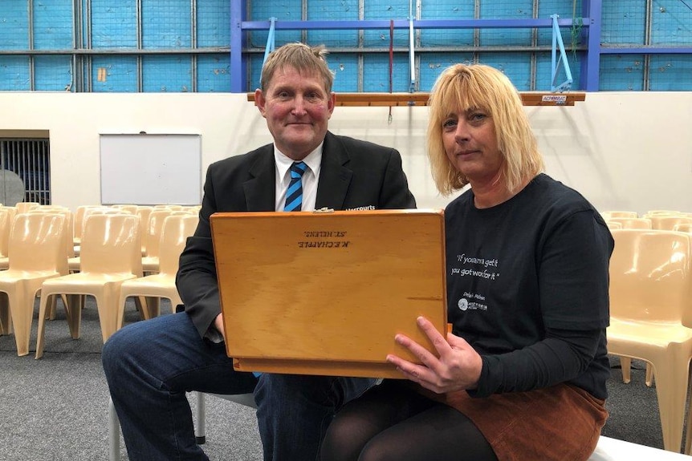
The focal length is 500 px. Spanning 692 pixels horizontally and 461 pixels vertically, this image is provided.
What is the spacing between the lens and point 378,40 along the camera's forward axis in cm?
803

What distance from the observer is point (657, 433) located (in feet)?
6.57

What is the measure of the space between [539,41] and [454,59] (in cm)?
132

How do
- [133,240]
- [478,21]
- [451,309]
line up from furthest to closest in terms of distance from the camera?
[478,21] > [133,240] > [451,309]

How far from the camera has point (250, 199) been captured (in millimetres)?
1365

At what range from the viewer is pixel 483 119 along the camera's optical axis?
1.06m

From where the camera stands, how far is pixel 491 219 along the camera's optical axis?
1.08m

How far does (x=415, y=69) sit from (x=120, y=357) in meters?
7.67

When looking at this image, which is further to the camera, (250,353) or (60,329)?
(60,329)

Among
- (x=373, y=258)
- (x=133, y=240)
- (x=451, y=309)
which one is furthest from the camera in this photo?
(x=133, y=240)

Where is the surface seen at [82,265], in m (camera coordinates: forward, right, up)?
(3.23, -1.71, -0.23)

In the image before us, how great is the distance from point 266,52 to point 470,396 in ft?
24.0

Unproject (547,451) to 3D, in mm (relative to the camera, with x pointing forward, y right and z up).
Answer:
(904, 365, -401)

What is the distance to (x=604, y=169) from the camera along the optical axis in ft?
23.1

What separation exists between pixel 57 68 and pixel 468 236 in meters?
9.56

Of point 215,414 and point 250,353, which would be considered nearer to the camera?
point 250,353

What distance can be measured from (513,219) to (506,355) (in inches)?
11.4

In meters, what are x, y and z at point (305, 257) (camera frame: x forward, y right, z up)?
(0.82, -0.07, -0.04)

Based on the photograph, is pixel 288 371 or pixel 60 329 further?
pixel 60 329

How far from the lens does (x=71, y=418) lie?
2088mm

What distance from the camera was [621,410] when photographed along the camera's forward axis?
7.29 ft

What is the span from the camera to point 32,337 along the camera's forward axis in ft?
11.0

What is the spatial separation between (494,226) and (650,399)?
6.17 ft
